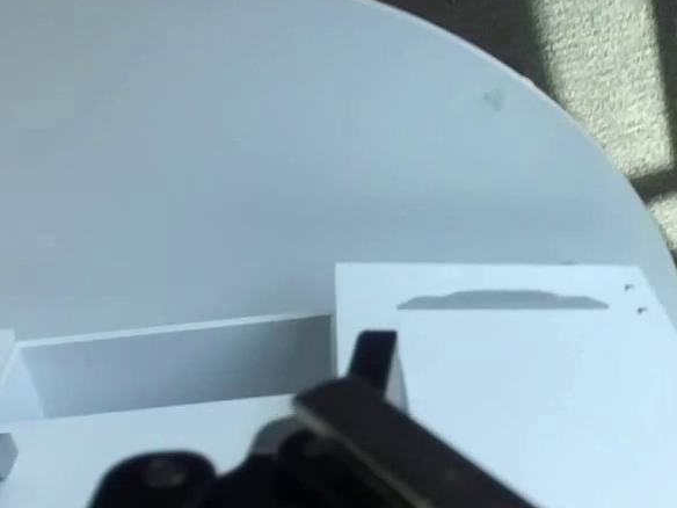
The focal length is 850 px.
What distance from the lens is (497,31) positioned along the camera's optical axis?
1.49 meters

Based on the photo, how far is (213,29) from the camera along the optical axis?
692 mm

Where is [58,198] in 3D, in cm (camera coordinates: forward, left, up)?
(72.9, 22.2, 4.5)

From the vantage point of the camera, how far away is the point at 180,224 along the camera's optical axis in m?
0.76

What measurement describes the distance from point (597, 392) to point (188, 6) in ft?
1.40

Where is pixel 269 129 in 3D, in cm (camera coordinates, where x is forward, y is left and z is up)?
(73.5, 5.6, 10.6)

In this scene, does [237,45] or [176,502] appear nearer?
[176,502]

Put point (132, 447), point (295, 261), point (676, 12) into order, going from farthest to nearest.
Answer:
1. point (676, 12)
2. point (295, 261)
3. point (132, 447)

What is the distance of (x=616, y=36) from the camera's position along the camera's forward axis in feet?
4.93

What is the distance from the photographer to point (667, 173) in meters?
1.64

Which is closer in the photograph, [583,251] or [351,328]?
[351,328]

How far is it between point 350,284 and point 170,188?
7.93 inches

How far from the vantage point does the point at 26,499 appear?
0.53 m

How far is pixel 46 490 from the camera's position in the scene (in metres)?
0.54

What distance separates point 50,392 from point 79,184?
16.6cm

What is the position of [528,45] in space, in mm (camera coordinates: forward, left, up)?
(1507, -343, 379)

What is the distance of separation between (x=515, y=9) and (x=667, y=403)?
3.675 ft

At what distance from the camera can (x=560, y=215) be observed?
31.30 inches

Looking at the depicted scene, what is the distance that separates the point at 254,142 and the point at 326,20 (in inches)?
4.67

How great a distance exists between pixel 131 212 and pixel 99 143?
65mm

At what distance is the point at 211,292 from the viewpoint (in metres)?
0.79

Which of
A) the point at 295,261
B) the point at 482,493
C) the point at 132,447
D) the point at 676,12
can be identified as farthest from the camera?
the point at 676,12

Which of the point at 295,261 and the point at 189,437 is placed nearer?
the point at 189,437
